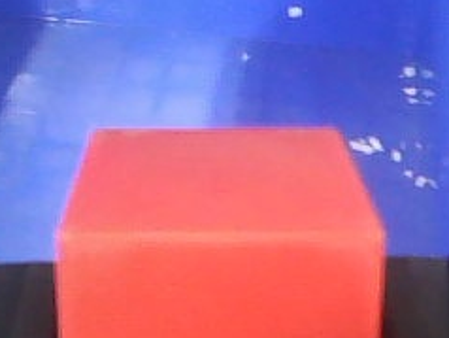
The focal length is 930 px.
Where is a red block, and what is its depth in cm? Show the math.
Pixel: (221, 318)
Opposite edges: (57, 321), (382, 321)
Size in the image = 382 - 57 = 325 px
Real size ≈ 3.4 cm
Depth = focal length * real size / size in the image = 930 * 3.4 / 325 = 9.7 cm
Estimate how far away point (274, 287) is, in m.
0.098
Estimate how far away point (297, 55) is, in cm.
59.0
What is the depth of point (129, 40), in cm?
59.8
